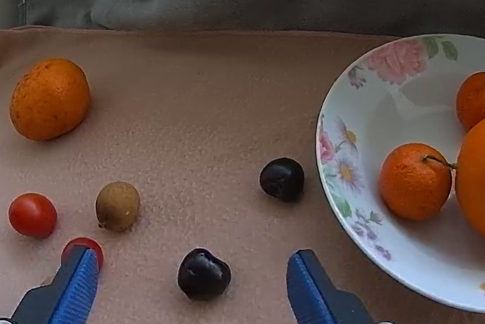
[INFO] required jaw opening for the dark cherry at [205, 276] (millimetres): 24
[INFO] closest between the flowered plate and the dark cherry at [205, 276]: dark cherry
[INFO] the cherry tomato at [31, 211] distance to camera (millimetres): 233
